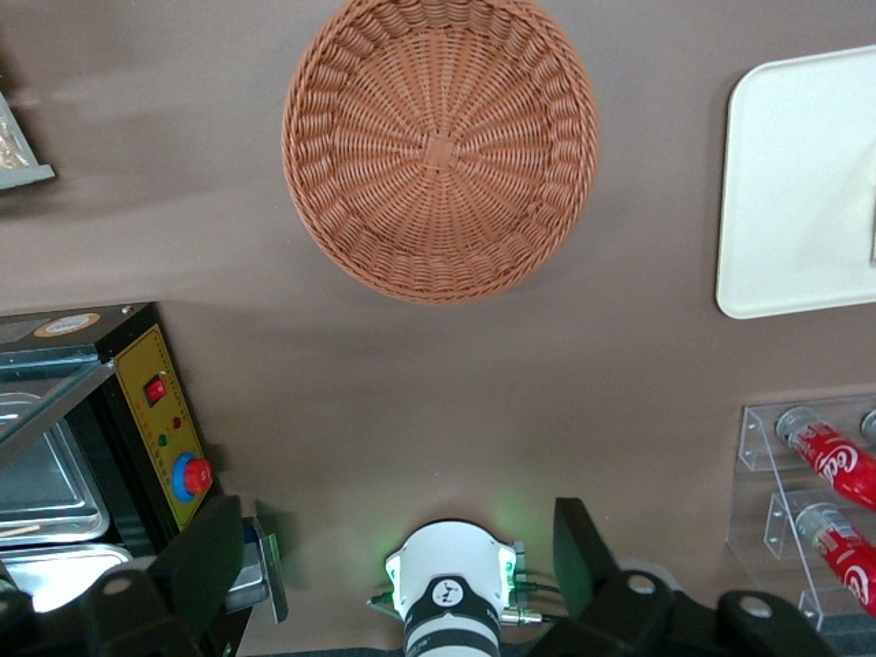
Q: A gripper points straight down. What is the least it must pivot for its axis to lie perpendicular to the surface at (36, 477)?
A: 1 deg
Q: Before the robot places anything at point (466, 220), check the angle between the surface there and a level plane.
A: 3 deg
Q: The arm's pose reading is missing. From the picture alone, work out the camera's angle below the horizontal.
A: 66 deg
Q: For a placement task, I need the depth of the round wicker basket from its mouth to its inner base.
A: 1.9 in
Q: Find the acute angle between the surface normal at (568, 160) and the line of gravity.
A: 61 deg
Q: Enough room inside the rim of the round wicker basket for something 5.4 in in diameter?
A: Yes
